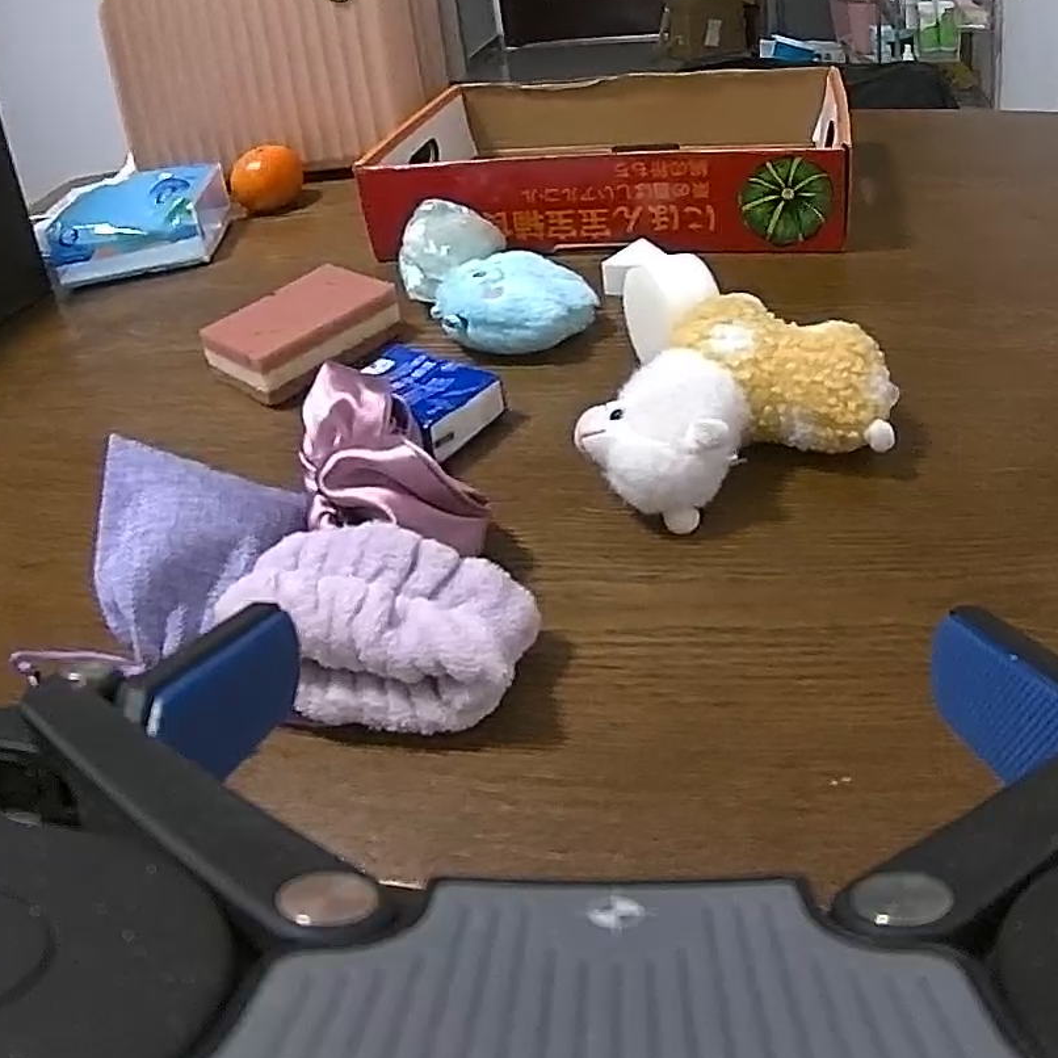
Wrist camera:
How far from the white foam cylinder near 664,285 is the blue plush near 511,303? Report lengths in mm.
93 mm
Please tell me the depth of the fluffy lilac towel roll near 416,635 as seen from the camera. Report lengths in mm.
300 mm
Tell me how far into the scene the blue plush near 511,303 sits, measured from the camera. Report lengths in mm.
518 mm
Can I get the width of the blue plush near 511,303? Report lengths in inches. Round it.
4 in
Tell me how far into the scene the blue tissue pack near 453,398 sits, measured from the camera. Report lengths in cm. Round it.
46 cm
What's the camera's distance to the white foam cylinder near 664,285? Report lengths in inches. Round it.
18 in
